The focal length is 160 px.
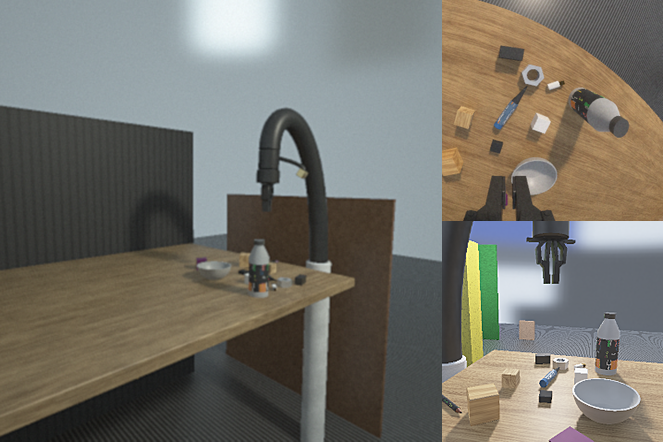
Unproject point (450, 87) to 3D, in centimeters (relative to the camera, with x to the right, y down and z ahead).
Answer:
(-20.5, -5.8, 28.7)

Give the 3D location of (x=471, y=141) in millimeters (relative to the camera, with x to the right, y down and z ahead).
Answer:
(-186, 67, 333)

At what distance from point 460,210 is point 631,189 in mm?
654

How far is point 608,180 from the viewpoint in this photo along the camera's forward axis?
1.615 ft

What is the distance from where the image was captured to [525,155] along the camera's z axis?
1.250 ft

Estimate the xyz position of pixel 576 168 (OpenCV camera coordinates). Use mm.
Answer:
(74, 160, 438)

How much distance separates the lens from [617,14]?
105.9 centimetres

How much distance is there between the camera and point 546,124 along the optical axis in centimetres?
33.7

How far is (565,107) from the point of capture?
36.9 cm

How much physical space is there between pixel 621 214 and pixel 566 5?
1.248 metres

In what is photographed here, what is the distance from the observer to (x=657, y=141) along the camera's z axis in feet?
1.636

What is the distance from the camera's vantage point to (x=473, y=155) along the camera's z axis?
345 mm

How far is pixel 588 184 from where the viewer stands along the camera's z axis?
1.553ft

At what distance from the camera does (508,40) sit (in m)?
0.295
